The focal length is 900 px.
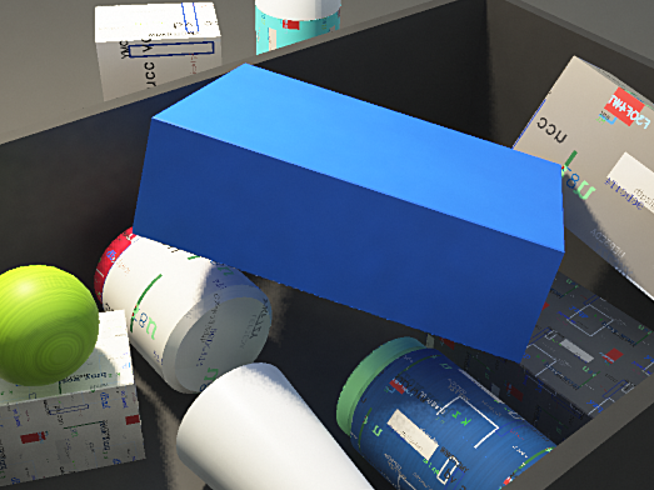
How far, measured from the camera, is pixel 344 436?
0.61 m

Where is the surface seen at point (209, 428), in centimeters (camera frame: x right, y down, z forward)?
(-6.8, 10.6, 52.7)

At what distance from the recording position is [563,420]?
0.56 metres

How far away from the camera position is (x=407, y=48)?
0.77 metres

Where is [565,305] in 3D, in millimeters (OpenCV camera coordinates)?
(167, 42, 624)

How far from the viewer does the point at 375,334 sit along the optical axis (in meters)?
0.69

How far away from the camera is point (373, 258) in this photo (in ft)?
1.64

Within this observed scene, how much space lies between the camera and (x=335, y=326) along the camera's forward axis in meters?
0.70

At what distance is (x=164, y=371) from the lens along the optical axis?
597 millimetres

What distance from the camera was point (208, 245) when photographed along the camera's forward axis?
521mm

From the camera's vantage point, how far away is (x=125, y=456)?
586mm
